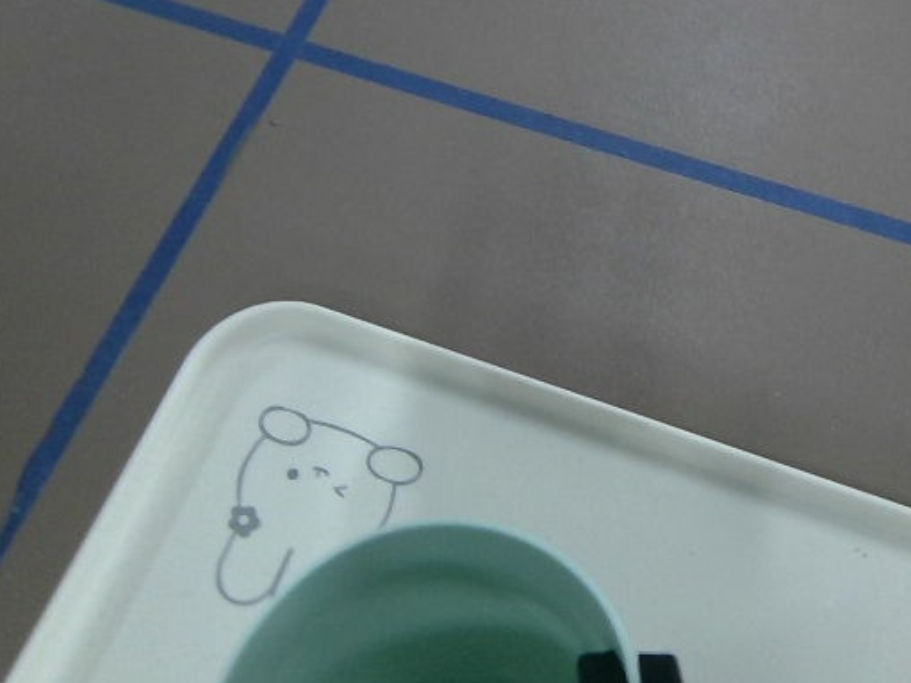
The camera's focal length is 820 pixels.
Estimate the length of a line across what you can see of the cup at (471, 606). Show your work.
Actual span ≈ 7.0 cm
Endpoints: (275, 606), (599, 606)
Span in pixels = 599 - 275 = 324 px
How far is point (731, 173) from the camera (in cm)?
31.1
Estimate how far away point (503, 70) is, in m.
0.33
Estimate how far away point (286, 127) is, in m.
0.32
